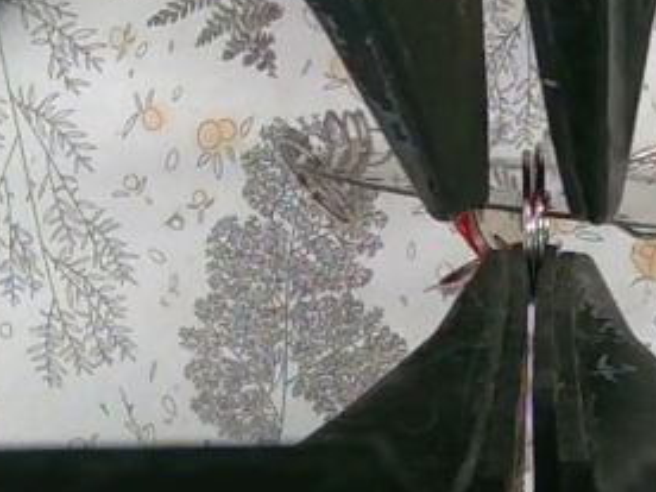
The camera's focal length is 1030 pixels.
When the surface at <457, 153> and the surface at <512, 1> are compared by camera distance, the farther is the surface at <512, 1>.
The surface at <467, 184> has a depth from the camera of 14.3 cm.
The camera sees the surface at <158, 55> at a depth of 41.3 cm.
